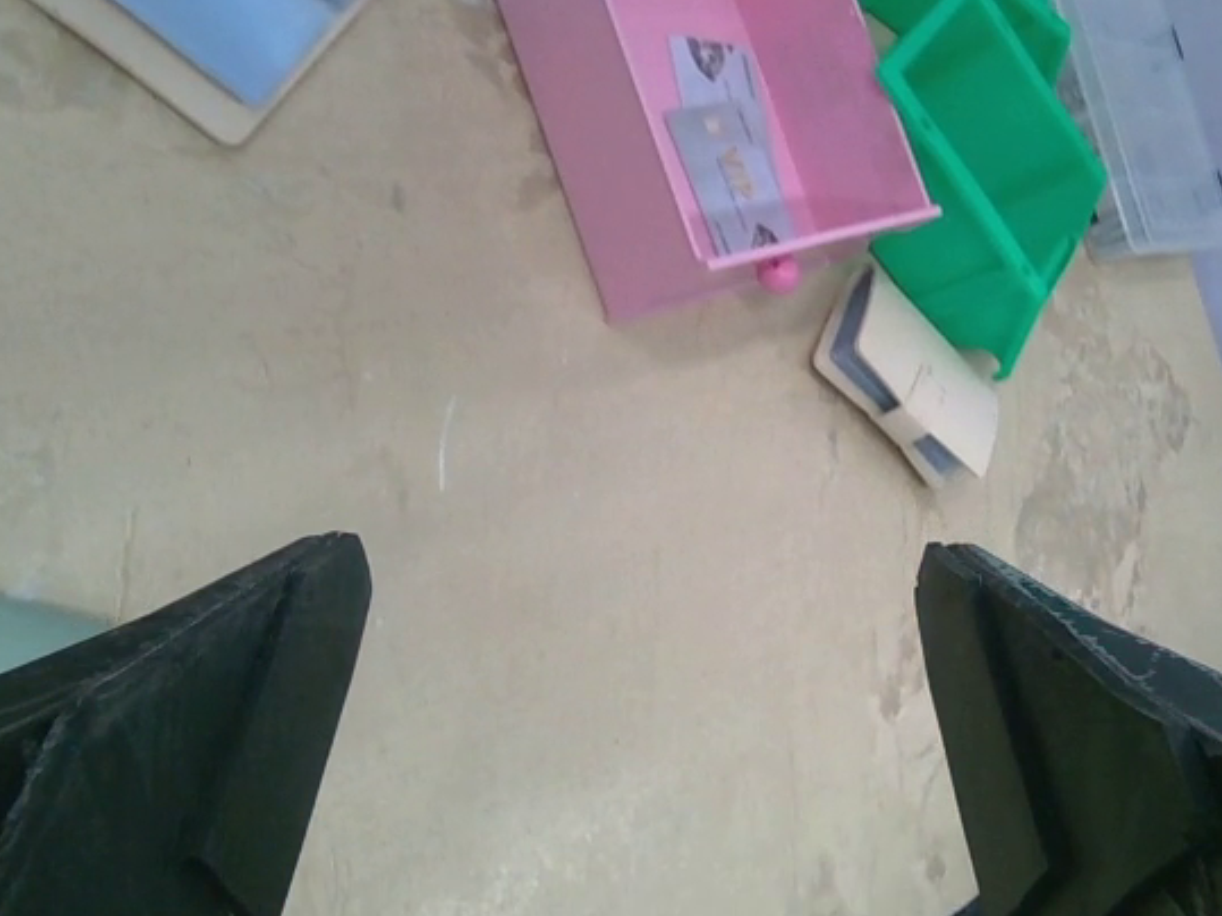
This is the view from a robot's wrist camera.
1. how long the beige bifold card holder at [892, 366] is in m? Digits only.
0.114
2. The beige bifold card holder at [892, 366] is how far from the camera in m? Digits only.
0.481
